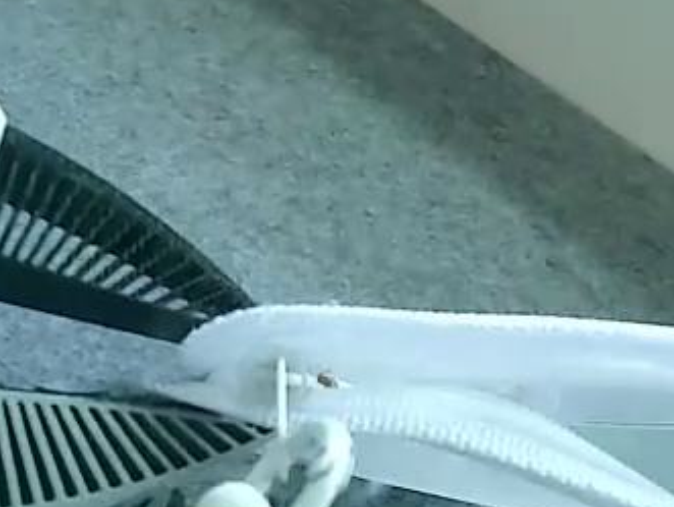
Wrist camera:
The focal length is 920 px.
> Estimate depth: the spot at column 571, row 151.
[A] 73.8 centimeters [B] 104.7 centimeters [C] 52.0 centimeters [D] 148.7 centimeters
C
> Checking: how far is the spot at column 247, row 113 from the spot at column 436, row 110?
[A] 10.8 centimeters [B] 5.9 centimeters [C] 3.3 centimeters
A
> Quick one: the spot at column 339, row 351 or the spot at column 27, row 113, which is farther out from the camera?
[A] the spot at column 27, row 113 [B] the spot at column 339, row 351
A
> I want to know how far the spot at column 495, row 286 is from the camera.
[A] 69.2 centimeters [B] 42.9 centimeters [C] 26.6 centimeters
B
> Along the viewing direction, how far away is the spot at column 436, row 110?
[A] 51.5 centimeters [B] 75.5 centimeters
A
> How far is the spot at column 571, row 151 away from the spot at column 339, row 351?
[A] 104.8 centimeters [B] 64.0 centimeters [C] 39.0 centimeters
C
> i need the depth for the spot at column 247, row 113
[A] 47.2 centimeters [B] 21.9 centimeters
A
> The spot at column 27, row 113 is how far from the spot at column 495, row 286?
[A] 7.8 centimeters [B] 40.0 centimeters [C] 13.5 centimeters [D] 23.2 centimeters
D
